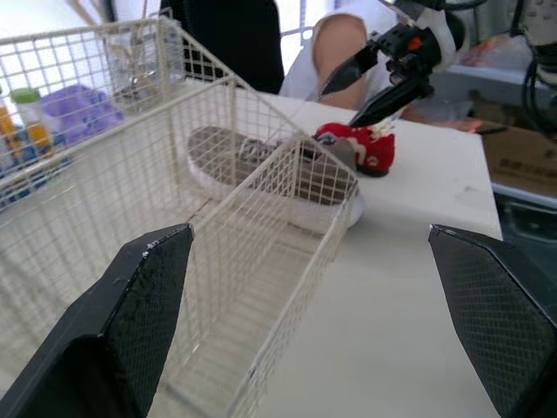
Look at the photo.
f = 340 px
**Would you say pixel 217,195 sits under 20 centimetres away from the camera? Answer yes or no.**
no

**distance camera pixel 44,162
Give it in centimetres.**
17.6 centimetres

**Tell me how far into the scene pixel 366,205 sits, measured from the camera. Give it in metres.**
0.479 metres

